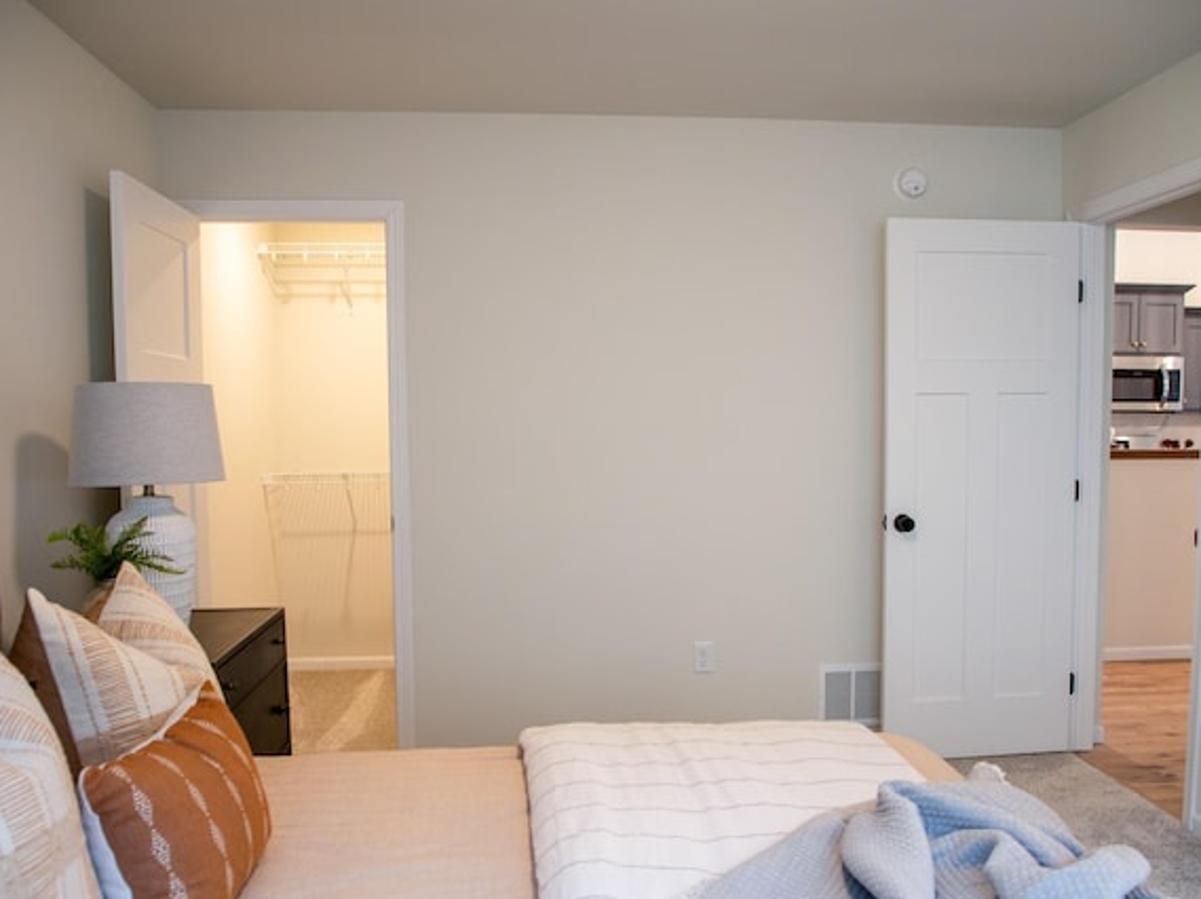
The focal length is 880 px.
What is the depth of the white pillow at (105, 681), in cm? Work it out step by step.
Endpoints: (26, 595), (197, 691)
Real span ≈ 31.2 cm
Span in the image = √((197 - 26)² + (691 - 595)²) = 196 px
Depth = focal length × real span / span in the image = 880 × 31.2 / 196 = 140.1 cm
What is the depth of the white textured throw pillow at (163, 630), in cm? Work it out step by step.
Endpoints: (101, 593), (222, 696)
Real span ≈ 30.4 cm
Span in the image = √((222 - 101)² + (696 - 593)²) = 159 px
Depth = focal length × real span / span in the image = 880 × 30.4 / 159 = 168.3 cm
